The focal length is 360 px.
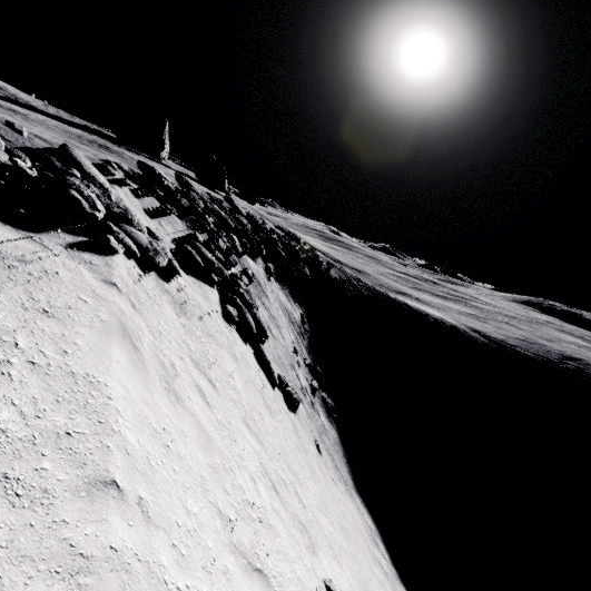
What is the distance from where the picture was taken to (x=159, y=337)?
23.9 ft

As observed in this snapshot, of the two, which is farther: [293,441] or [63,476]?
[293,441]

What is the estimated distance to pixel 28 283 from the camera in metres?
4.98

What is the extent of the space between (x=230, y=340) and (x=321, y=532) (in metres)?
6.60

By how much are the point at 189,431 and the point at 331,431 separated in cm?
1637

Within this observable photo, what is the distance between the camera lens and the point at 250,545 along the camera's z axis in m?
5.82

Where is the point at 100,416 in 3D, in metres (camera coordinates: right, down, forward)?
(-2.29, 1.42, 4.07)

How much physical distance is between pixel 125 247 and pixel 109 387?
190 inches

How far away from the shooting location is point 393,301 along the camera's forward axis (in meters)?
51.5

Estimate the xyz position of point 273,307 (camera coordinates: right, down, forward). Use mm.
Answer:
(-1418, 760, 21691)

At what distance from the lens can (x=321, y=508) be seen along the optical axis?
12598mm

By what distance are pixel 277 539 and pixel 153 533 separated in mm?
4218

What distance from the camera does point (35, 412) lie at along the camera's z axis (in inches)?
139

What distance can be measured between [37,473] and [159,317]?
5119 millimetres

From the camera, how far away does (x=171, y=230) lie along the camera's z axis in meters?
14.5

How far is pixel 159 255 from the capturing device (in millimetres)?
9717

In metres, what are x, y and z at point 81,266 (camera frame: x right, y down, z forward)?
(-4.02, -0.54, 6.50)

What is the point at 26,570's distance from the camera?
8.26 ft

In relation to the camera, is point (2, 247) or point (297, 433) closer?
point (2, 247)

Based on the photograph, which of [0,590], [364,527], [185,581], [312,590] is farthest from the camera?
[364,527]

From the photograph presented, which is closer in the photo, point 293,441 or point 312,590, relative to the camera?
point 312,590

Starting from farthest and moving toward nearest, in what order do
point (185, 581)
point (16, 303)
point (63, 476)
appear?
point (16, 303), point (185, 581), point (63, 476)

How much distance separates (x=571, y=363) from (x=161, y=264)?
7693 cm
